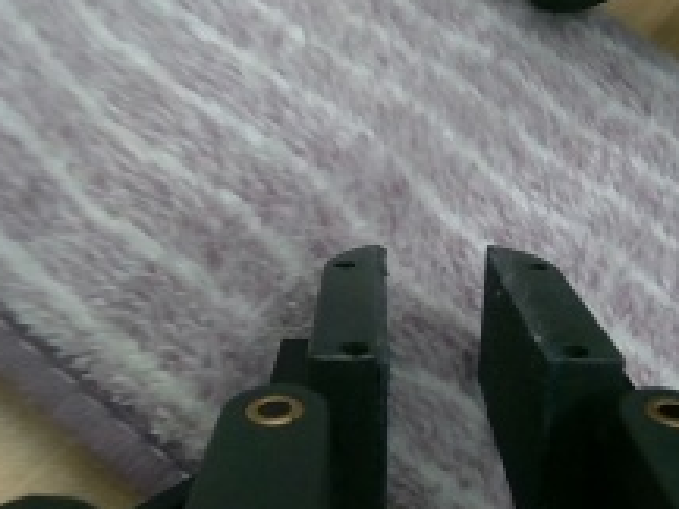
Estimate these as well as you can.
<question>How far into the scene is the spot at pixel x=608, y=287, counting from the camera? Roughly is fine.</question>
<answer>6 in</answer>
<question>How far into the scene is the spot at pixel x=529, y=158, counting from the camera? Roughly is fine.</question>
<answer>6 in</answer>
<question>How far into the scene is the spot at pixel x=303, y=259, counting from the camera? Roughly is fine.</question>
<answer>5 in</answer>
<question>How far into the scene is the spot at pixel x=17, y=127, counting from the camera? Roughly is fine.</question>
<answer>5 in</answer>
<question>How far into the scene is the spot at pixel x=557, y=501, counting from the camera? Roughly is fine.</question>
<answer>3 in</answer>
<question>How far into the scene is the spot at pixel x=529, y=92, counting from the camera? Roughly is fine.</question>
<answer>7 in</answer>
